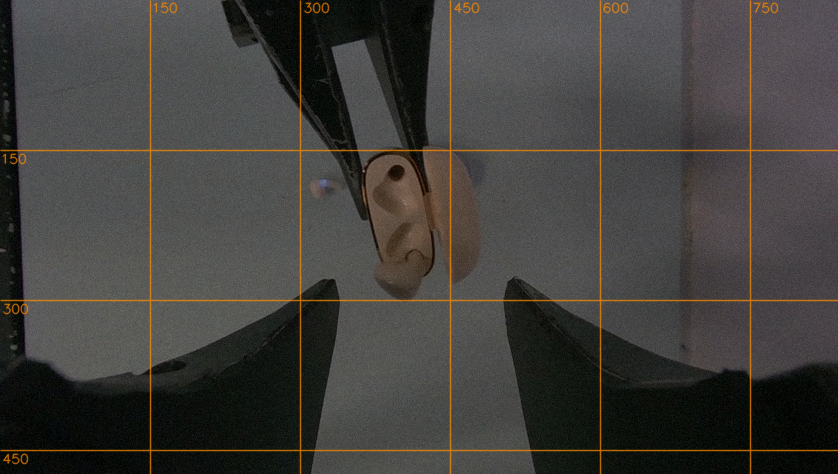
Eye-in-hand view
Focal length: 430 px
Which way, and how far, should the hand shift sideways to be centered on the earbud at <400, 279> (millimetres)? 7 millimetres to the left.
